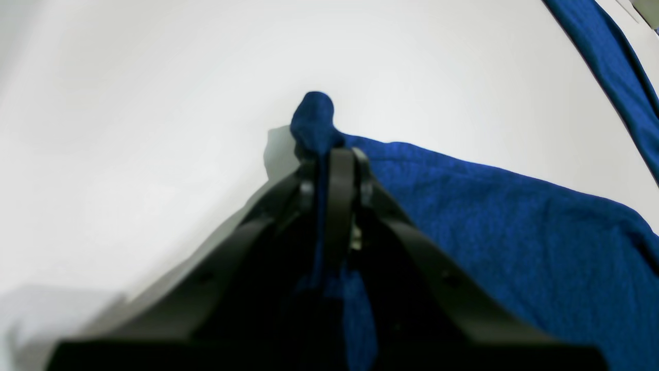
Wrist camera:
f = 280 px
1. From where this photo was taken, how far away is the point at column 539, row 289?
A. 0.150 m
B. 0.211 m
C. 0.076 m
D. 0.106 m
A
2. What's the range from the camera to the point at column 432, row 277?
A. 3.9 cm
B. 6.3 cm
B
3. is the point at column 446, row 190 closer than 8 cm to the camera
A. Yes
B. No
B
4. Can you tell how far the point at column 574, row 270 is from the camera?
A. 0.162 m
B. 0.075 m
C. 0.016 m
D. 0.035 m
A
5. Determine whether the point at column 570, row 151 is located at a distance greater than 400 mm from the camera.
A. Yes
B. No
B
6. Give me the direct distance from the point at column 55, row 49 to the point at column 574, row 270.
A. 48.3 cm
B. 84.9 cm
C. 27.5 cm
C
